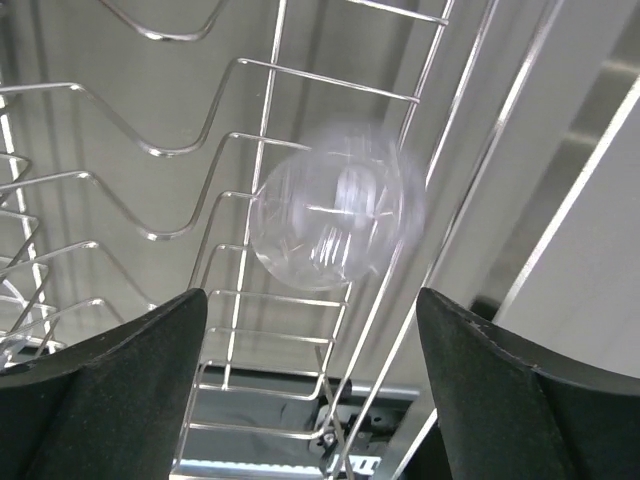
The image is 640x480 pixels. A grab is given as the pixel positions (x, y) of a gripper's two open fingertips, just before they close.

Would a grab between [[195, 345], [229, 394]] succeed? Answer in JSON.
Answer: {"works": true}

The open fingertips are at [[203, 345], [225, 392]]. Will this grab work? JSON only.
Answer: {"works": true}

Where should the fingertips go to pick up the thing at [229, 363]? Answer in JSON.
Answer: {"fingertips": [[208, 339], [223, 397]]}

